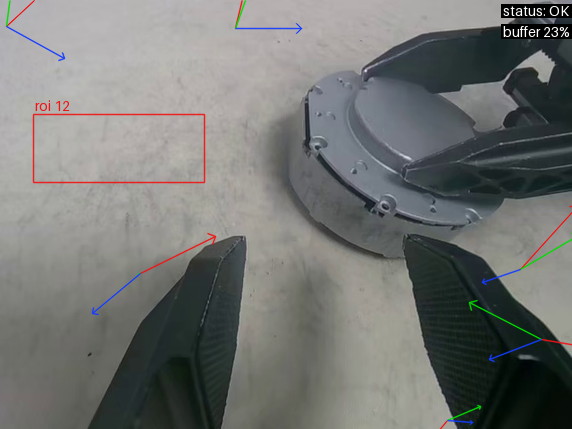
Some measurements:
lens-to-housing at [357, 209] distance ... 13.3 cm
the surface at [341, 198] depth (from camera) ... 13.4 cm
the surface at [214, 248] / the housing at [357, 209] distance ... 6.1 cm
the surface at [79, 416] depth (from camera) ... 10.0 cm
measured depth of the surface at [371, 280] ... 14.7 cm
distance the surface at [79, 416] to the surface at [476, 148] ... 14.6 cm
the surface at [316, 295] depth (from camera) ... 13.8 cm
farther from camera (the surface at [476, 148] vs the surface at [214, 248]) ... The surface at [476, 148]
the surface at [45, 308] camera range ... 11.3 cm
